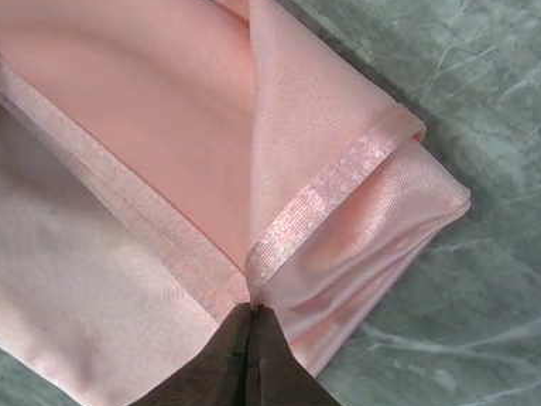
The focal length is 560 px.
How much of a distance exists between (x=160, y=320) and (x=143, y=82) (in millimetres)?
85

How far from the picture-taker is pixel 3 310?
0.723ft

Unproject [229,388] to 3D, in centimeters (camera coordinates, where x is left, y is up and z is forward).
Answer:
(0.7, -3.0, 8.7)

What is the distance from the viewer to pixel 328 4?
0.15 metres

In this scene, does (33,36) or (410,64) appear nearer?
(410,64)

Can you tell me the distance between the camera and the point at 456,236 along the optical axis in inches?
6.17

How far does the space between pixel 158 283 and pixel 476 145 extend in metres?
0.11

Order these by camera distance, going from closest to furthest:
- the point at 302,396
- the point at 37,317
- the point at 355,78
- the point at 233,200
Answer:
the point at 302,396 < the point at 355,78 < the point at 233,200 < the point at 37,317

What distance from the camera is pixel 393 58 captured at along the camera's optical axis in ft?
0.48

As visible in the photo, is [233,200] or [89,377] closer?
[233,200]

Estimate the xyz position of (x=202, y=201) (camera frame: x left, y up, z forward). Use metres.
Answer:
(0.020, 0.000, 0.165)

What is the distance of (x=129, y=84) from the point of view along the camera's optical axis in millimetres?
164

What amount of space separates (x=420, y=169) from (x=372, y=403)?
95mm

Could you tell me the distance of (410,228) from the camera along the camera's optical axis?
14.6 cm

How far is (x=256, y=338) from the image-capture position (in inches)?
4.54

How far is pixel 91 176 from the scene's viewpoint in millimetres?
173

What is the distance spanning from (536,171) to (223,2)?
0.09 m

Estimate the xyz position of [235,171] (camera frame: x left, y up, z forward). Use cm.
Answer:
(1.0, 0.9, 16.2)

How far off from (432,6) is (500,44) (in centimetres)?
1.9

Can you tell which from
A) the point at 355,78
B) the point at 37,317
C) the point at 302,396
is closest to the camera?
the point at 302,396

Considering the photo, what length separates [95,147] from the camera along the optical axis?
170 mm

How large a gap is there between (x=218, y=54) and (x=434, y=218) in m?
0.07

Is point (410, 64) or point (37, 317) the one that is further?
point (37, 317)
